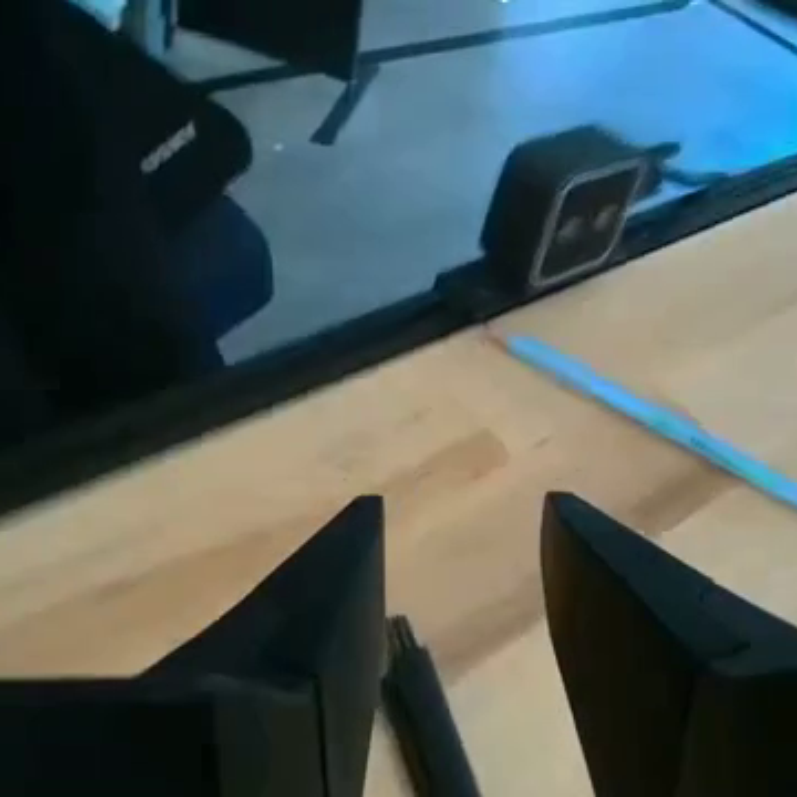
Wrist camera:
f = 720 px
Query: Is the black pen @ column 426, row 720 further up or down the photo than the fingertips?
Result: down
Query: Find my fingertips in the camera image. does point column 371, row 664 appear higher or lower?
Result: lower
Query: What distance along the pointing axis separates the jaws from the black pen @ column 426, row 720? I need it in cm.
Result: 3.4
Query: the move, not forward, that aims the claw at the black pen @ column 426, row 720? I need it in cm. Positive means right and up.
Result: (-0.3, -7.2)
